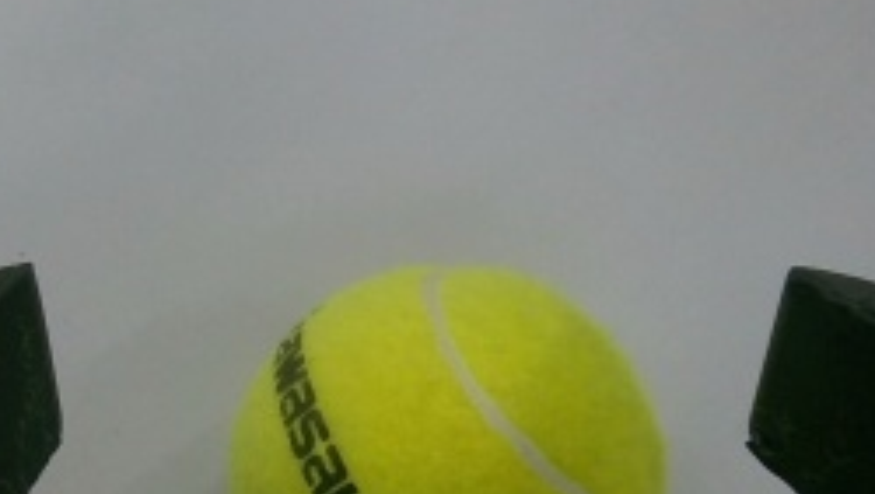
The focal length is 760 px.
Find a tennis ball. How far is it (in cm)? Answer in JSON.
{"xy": [446, 485], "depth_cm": 8.8}
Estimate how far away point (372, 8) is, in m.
0.180
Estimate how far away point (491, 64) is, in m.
0.179
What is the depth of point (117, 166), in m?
0.163
